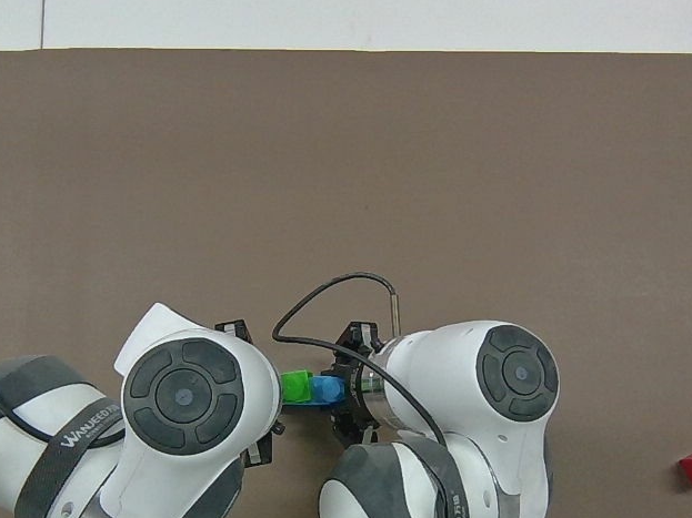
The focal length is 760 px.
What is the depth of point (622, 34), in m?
0.903
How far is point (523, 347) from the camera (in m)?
0.537
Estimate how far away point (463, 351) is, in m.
0.539
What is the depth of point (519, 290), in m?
0.873
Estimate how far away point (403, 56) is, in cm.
89.6
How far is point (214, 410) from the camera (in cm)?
43.9
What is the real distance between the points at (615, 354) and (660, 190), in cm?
20.2
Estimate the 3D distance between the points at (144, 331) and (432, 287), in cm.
38.3
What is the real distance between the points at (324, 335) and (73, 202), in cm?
33.0
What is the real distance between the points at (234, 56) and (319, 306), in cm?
31.5
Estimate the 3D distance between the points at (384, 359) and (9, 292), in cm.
48.4
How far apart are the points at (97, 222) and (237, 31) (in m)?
0.283
